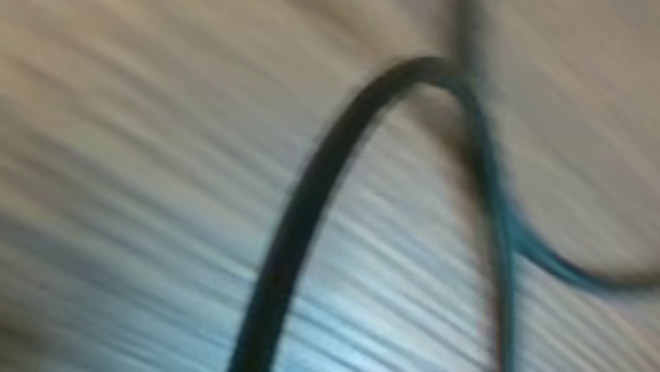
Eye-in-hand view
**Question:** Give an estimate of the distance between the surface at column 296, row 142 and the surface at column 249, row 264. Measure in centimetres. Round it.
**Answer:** Around 2 centimetres.

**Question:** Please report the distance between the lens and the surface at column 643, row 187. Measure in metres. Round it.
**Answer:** 0.16 metres from the camera.

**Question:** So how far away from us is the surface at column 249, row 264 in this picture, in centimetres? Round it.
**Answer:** Looks like 11 centimetres.

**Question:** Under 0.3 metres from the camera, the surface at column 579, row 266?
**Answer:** yes

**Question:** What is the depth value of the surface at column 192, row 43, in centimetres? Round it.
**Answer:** Depth: 10 centimetres.

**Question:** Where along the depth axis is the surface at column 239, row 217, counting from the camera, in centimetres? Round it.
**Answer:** 11 centimetres or so.

